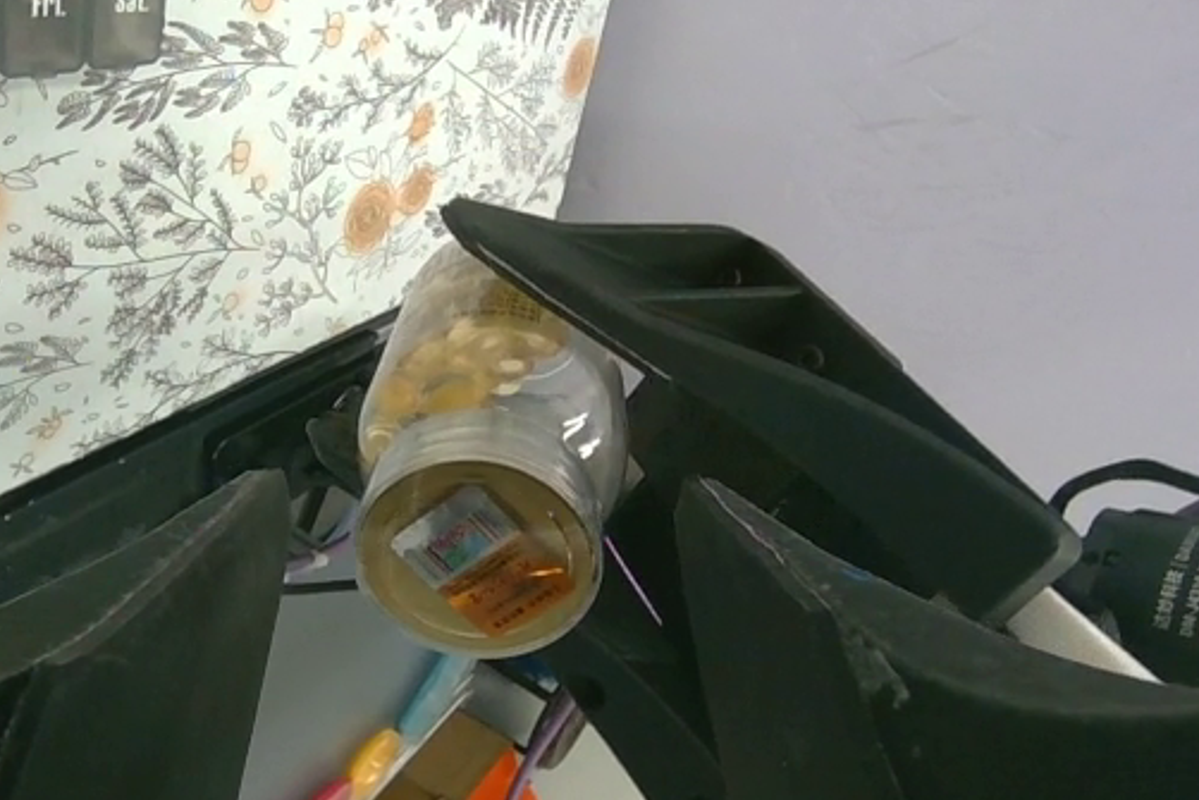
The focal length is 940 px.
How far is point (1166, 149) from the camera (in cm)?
52.0
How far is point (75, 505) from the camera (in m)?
0.39
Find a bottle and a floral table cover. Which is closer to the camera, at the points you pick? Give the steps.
Bottle: at (495, 404), depth ≈ 15.2 cm
Floral table cover: at (1, 273), depth ≈ 30.8 cm
Comparison: 15.2 < 30.8
Answer: bottle
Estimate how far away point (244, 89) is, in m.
0.37
